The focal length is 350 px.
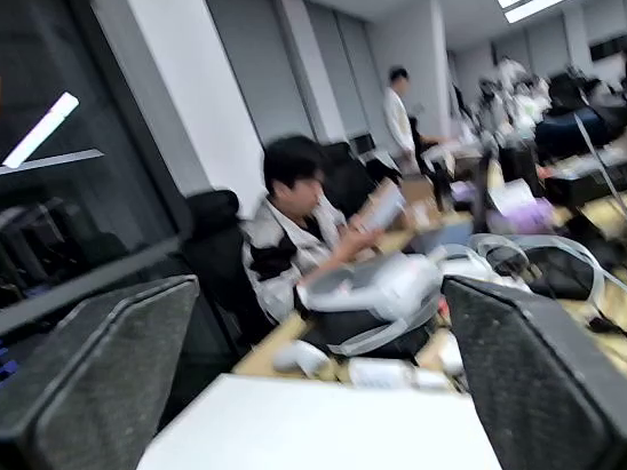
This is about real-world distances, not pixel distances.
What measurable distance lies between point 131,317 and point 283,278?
91.7 centimetres

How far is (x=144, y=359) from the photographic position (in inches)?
2.82

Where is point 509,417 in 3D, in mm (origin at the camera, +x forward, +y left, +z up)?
(66, -39, -36)

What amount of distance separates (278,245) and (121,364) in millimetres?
943

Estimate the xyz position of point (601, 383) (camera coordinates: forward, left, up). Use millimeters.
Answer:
(50, -44, -23)

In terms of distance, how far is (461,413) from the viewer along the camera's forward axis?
401 mm

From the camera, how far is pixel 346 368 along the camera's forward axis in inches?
22.52

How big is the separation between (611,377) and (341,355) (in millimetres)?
588

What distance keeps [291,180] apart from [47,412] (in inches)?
40.13

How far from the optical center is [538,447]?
5.8cm

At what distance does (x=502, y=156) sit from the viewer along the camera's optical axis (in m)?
0.96

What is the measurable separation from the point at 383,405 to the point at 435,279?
265 millimetres

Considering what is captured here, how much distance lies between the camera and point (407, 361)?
0.53 metres

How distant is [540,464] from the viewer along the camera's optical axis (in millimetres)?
57

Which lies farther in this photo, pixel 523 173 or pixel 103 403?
pixel 523 173

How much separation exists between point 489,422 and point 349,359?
54.7cm

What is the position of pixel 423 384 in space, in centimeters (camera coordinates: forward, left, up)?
(46.3, -15.3, -20.8)

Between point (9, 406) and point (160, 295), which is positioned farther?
point (160, 295)

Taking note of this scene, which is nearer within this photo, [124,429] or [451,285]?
[124,429]

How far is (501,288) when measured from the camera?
77mm

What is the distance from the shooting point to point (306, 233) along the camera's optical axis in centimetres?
109.6

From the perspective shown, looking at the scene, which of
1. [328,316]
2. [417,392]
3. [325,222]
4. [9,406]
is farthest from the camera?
[325,222]

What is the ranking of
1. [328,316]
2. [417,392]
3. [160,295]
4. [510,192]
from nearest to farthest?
[160,295] < [417,392] < [328,316] < [510,192]
